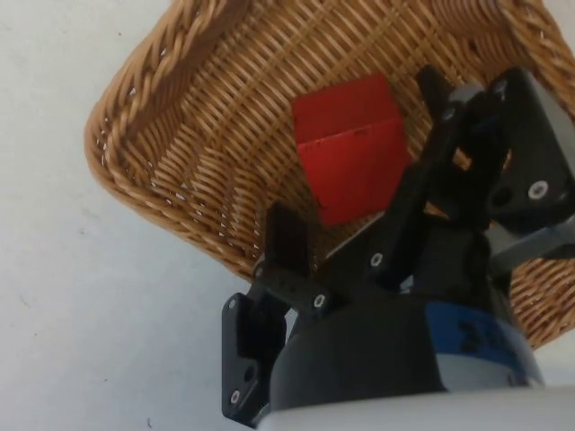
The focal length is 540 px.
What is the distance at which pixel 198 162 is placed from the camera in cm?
29.4

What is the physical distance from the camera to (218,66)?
27.7 cm

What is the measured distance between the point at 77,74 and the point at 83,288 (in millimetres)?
161

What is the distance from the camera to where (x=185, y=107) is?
28.6 cm

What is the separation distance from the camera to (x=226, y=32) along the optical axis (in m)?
0.26

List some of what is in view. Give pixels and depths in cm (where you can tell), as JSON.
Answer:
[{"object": "basket", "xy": [172, 126], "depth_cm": 28.3}, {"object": "red cube", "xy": [352, 148]}]

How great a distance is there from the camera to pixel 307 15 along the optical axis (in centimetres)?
26.5

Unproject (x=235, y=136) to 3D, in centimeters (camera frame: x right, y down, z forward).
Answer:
(-3.0, -4.9, 30.2)

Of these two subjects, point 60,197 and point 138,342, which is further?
point 138,342

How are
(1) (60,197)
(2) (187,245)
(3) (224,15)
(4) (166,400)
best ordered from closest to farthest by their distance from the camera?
(3) (224,15), (1) (60,197), (2) (187,245), (4) (166,400)

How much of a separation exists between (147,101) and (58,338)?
10.13 inches

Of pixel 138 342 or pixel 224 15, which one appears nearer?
pixel 224 15

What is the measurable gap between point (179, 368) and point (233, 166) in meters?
0.21

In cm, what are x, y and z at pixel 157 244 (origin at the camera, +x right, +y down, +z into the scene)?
(-8.8, 1.3, 36.5)

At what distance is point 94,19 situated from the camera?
0.27 m

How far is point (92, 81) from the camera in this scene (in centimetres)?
29.1

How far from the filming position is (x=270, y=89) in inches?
11.22

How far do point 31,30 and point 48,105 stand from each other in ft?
0.13
